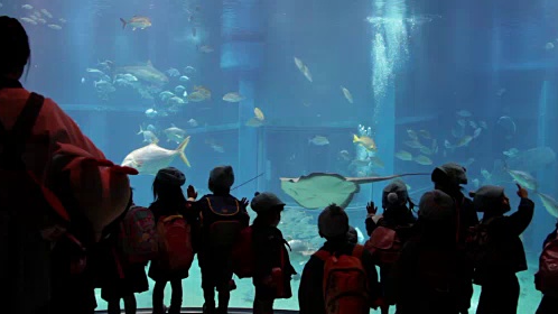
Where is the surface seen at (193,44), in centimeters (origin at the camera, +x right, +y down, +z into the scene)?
(-788, -1035, 4735)

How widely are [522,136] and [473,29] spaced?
29.1 ft

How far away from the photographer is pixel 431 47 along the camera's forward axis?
43.4 meters

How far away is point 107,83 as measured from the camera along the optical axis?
1917 centimetres

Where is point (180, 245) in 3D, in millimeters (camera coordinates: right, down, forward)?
(-785, 703, 4180)

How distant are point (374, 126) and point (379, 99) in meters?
11.3

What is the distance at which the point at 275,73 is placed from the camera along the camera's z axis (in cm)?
5410

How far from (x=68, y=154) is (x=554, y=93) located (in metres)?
53.0

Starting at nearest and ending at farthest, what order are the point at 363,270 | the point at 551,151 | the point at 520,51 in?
the point at 363,270 → the point at 551,151 → the point at 520,51

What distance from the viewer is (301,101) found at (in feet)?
177

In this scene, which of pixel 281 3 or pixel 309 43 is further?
pixel 309 43

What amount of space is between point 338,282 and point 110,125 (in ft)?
180

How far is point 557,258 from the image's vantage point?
141 inches

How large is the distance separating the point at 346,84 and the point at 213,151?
1740cm

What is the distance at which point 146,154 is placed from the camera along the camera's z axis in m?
13.7

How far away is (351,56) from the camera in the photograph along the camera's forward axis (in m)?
46.7

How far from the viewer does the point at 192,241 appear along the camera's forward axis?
4.27m

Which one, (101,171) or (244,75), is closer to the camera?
(101,171)

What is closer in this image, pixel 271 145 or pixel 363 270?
pixel 363 270

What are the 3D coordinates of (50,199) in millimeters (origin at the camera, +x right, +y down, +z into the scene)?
(-933, 172, 2128)

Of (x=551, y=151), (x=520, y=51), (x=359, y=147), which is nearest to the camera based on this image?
(x=551, y=151)

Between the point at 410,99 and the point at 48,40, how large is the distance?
3759cm

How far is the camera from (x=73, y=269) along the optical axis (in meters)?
2.42
